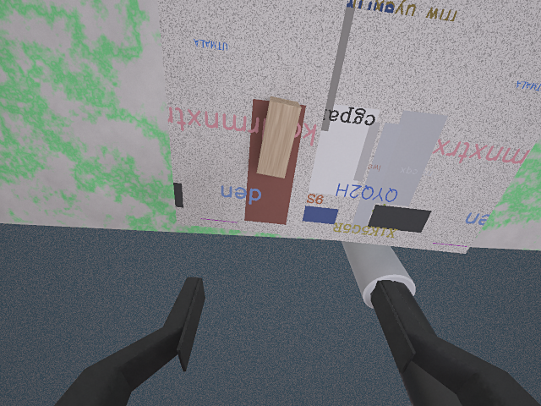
Fingertip proximity: the spot at pixel (283, 28) or the block at (278, 136)? Answer in a sentence. Given the spot at pixel (283, 28) and the block at (278, 136), the closer one to the gripper is the block at (278, 136).
wrist cam: the spot at pixel (461, 79) above or below the jaws' center line, how far
I need it in m. Answer in a sentence. To line the gripper up with the spot at pixel (461, 79) in its own frame, it must move 0.057 m up.
left shift needed to align gripper with the spot at pixel (461, 79)? Write 1 for yes and 0 for no. 0
Along the line the hand is pointing, how far ahead of the fingertips does the spot at pixel (266, 229) lie? I need it in m. Answer in a sentence. Looking down the gripper's axis, the fingertips are behind the spot at pixel (266, 229) by 0.248 m.
Which way must you shift to be aligned with the spot at pixel (266, 229): left or right? Answer in a sentence. Aligning the TCP with the spot at pixel (266, 229) requires a shift to the left.
The spot at pixel (461, 79) — how far ahead of the fingertips along the approach axis? I need it in m. Answer in a sentence. The axial distance from the jaws to the spot at pixel (461, 79) is 0.251 m.
